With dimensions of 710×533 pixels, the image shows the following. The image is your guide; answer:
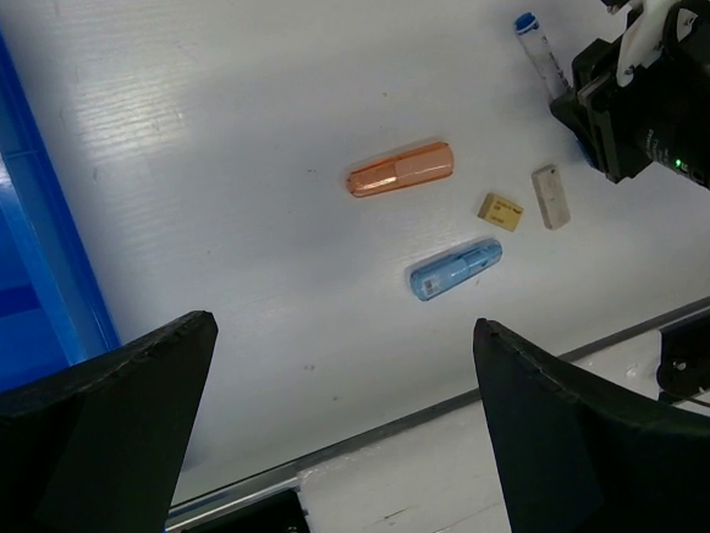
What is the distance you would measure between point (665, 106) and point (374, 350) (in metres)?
0.269

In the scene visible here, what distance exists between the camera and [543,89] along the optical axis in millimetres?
387

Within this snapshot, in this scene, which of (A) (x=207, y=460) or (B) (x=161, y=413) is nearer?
(B) (x=161, y=413)

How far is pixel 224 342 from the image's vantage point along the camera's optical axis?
0.370 metres

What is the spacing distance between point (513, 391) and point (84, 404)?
8.7cm

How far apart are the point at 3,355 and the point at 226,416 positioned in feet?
0.528

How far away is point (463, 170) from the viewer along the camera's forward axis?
387 millimetres

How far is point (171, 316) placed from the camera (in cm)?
35.3

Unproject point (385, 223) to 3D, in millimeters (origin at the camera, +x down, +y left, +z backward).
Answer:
(-34, -24, -381)

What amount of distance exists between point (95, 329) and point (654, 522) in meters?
0.318

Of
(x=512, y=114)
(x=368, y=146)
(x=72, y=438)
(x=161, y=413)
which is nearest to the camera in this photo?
(x=72, y=438)

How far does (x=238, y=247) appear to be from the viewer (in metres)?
0.352

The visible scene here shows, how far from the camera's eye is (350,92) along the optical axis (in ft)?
1.128

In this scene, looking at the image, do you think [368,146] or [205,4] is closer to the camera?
[205,4]

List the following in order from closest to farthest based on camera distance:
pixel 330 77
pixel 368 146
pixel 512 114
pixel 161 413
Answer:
pixel 161 413, pixel 330 77, pixel 368 146, pixel 512 114

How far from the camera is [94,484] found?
0.086 meters

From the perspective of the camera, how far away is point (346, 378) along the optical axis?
0.412 meters

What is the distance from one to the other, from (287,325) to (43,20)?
0.823ft

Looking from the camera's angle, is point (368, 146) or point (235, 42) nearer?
point (235, 42)

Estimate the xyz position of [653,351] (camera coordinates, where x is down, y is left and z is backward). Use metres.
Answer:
(0.092, -0.323, -0.510)

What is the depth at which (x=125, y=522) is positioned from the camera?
0.097 meters

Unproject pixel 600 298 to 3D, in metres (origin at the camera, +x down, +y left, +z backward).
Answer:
(0.032, -0.244, -0.472)

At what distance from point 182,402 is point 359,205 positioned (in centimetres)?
26.2
